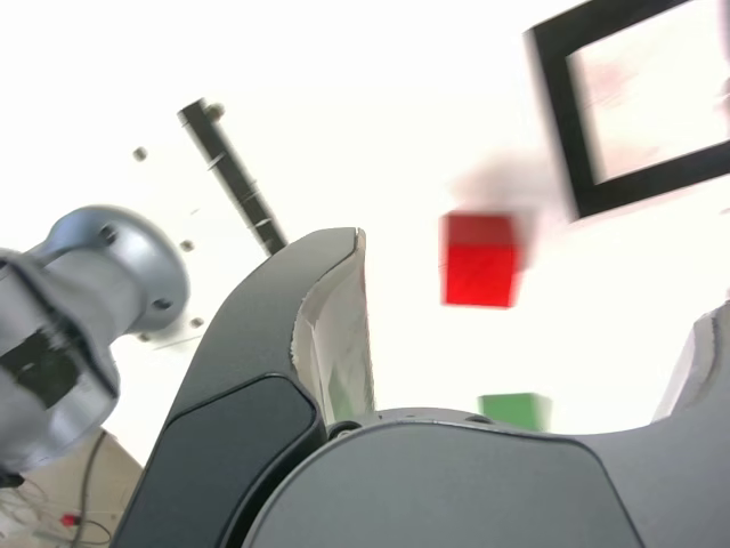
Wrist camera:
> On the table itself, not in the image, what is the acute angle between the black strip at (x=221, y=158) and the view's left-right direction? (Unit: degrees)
63°
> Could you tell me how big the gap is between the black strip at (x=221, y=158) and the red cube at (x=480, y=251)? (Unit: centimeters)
10.6 centimetres
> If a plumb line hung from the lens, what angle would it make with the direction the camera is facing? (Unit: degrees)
33°
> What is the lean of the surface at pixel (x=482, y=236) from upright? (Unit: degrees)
0°
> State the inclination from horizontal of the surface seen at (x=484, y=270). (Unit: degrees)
0°
